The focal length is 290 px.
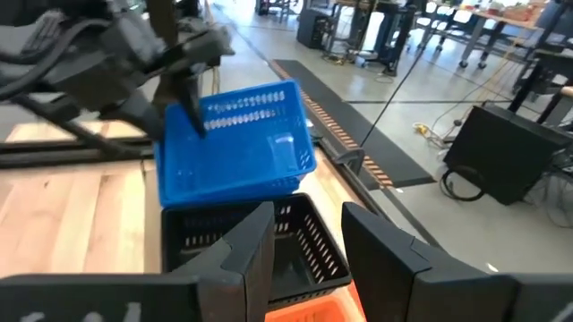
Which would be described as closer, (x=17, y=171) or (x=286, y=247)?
(x=286, y=247)

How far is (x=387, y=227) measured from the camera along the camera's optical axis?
8.2cm

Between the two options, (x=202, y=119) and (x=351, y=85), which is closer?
(x=202, y=119)

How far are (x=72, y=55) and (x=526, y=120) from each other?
2.754m

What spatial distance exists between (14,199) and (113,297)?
0.668 meters

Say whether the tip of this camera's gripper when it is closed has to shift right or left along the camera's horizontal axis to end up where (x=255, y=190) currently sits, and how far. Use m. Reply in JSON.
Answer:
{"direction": "left", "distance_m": 0.041}

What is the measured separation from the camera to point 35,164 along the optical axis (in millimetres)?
587

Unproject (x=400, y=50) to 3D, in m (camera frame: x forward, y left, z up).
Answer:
(4.930, -1.991, 1.925)

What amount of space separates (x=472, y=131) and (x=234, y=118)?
2458 mm

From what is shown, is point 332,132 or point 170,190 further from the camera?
point 332,132

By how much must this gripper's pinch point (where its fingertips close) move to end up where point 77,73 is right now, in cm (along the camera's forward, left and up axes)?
(10.5, 16.4, 8.5)

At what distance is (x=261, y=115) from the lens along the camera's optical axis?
0.359m

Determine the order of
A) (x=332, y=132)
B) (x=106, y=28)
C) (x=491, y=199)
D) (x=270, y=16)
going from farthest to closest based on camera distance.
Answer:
(x=270, y=16) > (x=332, y=132) > (x=491, y=199) > (x=106, y=28)

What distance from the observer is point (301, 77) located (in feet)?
13.086

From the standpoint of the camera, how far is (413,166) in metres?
2.475

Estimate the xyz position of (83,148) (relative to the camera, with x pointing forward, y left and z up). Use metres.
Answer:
(0.639, 0.445, 0.031)

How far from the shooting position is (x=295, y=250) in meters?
0.335

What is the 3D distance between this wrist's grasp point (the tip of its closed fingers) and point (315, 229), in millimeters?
211

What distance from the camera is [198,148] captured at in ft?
1.184

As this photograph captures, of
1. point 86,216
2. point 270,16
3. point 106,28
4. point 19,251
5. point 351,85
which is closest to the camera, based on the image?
point 106,28

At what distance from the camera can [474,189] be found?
2.297 meters

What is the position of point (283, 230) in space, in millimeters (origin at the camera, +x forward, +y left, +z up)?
(345, 1, -80)

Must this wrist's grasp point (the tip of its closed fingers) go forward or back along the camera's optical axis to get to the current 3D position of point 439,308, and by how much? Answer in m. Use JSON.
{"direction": "back", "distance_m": 0.057}

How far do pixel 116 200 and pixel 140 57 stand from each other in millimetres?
395

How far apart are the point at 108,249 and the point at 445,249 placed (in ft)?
6.014

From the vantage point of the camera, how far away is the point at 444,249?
1.740m

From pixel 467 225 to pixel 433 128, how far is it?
152.5cm
